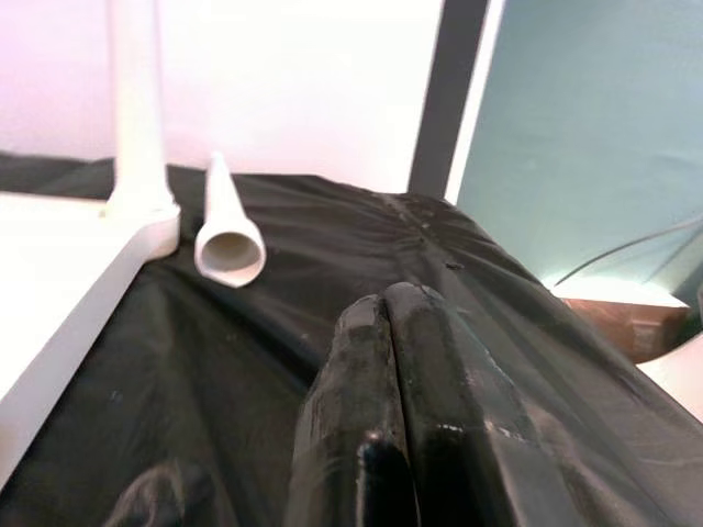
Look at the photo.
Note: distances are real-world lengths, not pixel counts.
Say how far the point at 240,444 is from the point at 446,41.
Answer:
66.5 cm.
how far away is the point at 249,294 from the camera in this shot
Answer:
31.9 cm.
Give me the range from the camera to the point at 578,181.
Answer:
83.6 cm.
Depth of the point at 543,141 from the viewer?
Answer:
80.0 cm.
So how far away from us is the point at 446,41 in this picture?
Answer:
68.1 cm.
